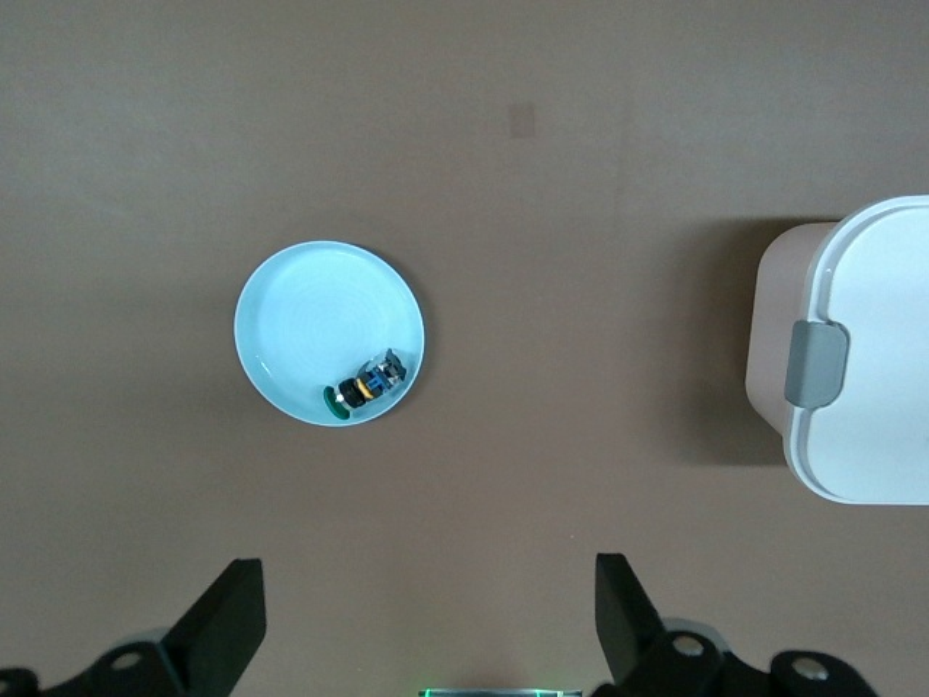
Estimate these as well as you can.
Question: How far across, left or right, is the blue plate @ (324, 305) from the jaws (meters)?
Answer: 0.133 left

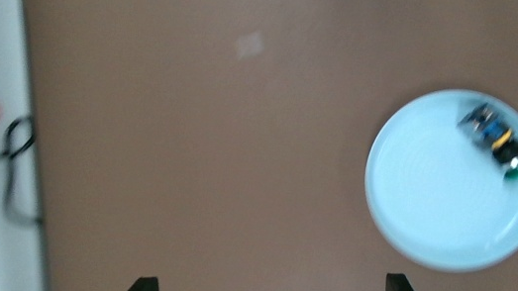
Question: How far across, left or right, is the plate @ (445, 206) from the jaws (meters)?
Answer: 0.169 right

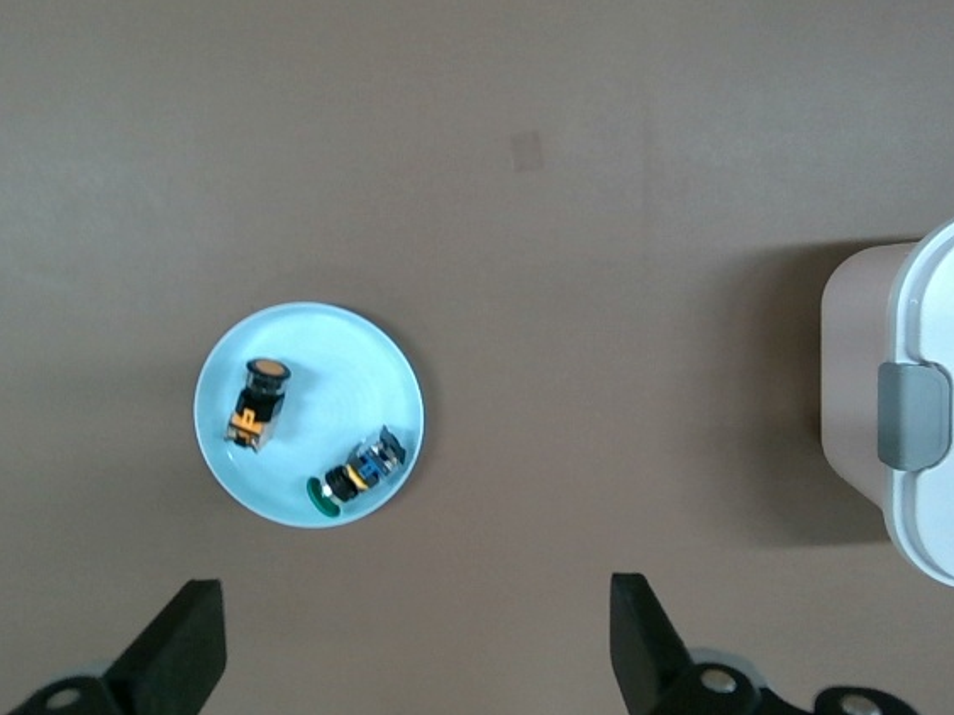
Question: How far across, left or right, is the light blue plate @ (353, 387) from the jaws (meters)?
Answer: 0.080 left

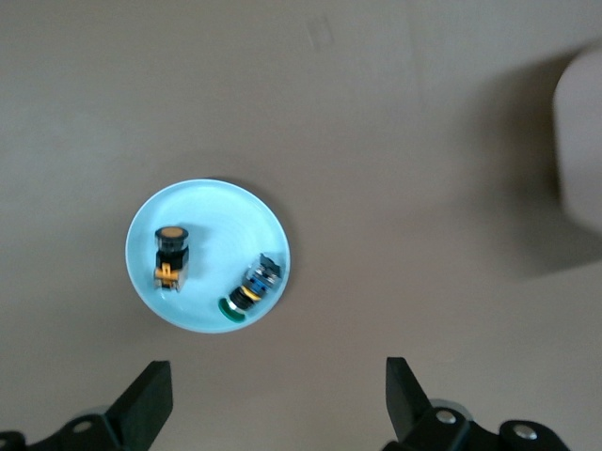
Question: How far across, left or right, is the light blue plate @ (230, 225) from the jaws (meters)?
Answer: 0.075 left

